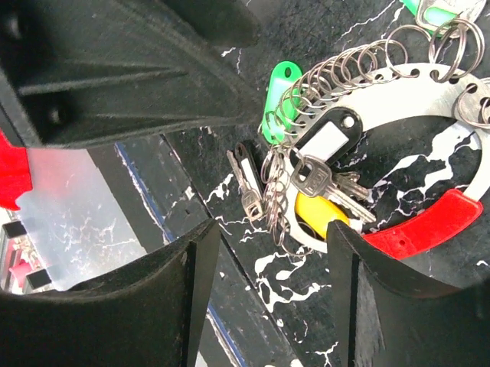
<question>What depth would a depth sensor at the camera report for the white tag located at (329,139)?
[A] 27 cm
[B] 17 cm</question>
<answer>[B]</answer>
<question>Along the viewing direction, how far away is the green key located at (286,73)?
[A] 85 cm
[B] 41 cm
[C] 19 cm
[D] 179 cm</question>
<answer>[C]</answer>
